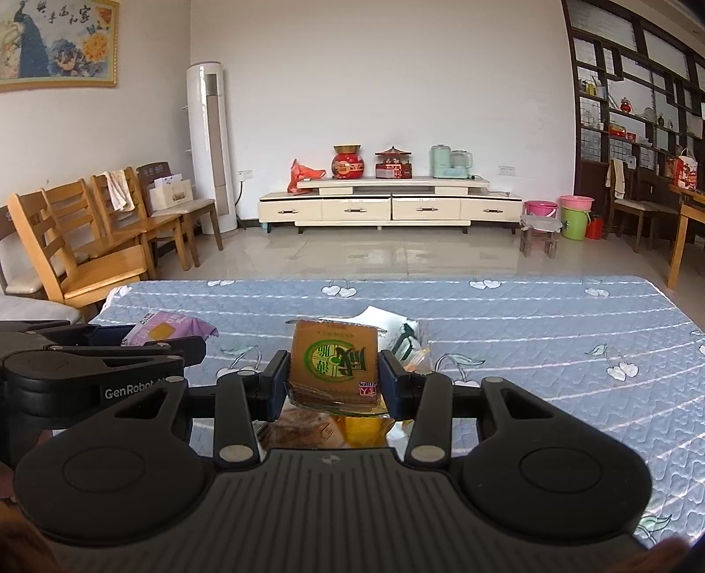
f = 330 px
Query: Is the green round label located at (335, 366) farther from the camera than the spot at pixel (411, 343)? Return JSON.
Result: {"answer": false}
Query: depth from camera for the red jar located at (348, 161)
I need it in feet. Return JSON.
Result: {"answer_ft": 8.1}
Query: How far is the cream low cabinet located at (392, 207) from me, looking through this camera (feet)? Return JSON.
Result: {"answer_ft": 8.1}
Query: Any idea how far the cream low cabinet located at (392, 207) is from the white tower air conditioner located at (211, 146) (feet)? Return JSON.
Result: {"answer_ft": 5.1}
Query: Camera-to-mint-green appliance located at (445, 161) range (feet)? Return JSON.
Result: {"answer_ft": 7.7}
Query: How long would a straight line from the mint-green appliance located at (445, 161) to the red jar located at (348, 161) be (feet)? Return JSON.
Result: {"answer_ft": 2.5}
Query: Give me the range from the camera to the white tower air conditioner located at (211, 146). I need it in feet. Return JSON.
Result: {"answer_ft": 7.8}
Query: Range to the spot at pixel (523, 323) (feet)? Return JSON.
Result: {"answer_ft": 1.5}
